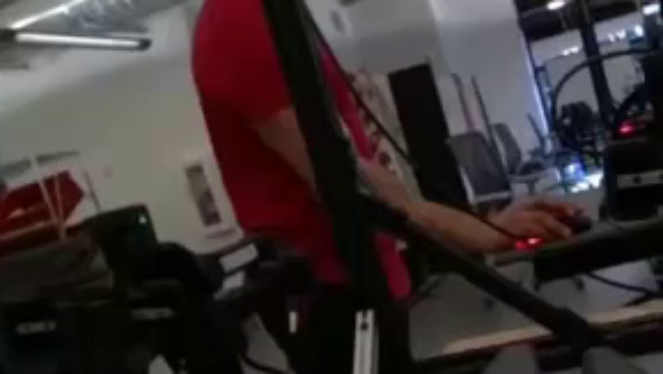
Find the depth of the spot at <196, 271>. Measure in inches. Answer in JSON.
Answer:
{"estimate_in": 37.2}
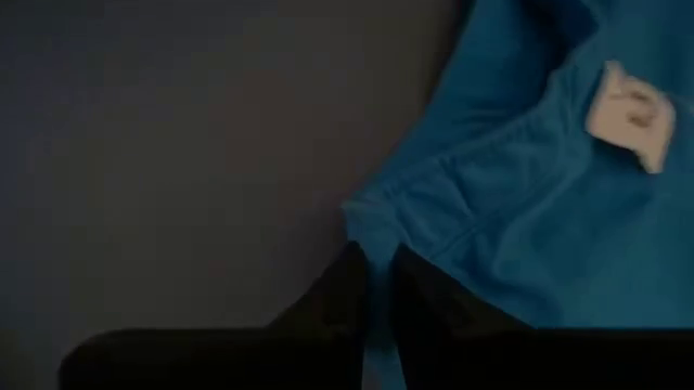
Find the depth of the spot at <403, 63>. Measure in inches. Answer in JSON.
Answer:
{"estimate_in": 6.6}
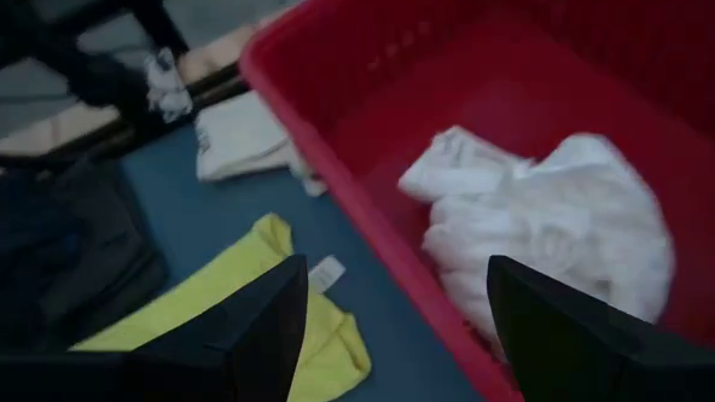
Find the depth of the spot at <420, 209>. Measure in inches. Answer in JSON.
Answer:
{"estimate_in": 21.0}
